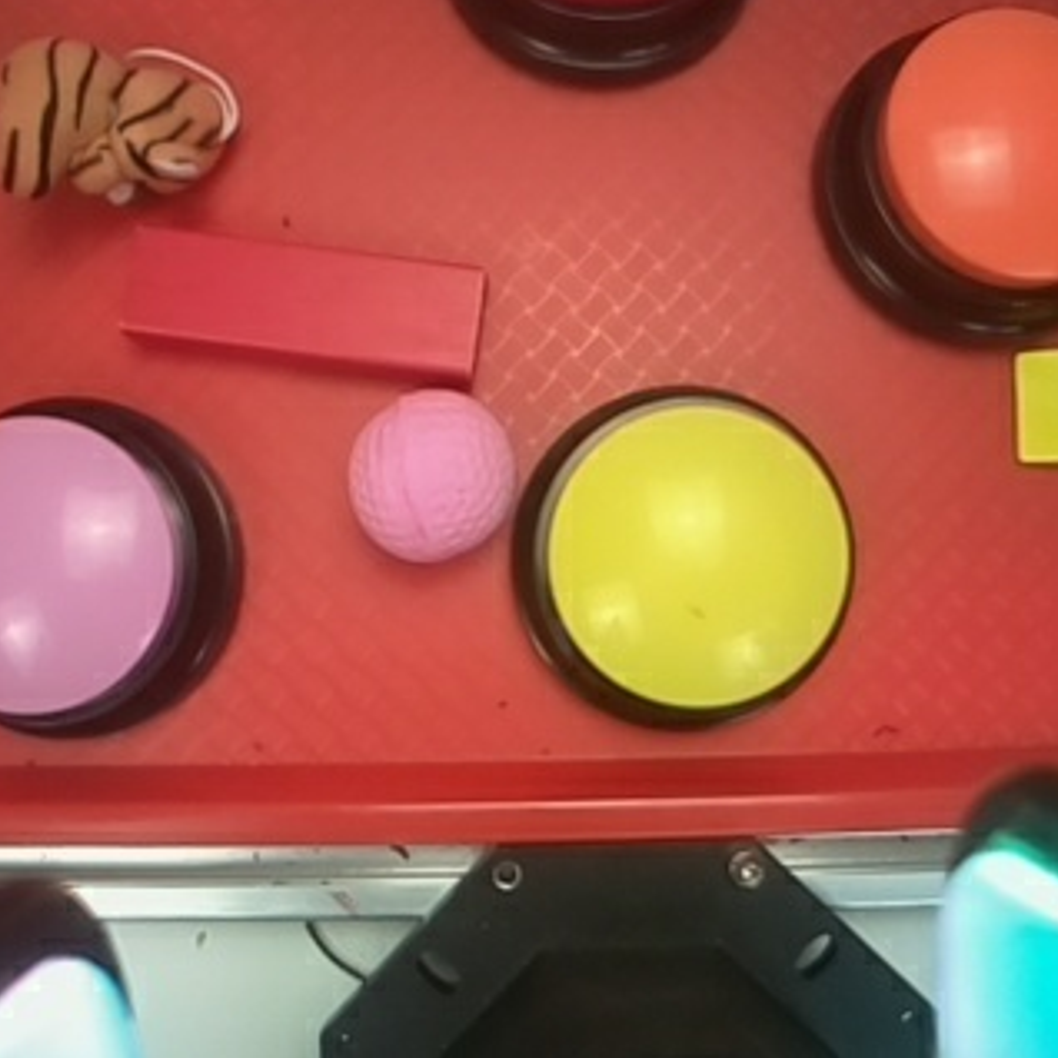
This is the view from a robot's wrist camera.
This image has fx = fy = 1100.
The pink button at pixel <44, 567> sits 25.2 centimetres from the camera.
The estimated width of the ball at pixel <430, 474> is 3.8 centimetres.
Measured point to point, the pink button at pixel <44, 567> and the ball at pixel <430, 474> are 9.3 centimetres apart.
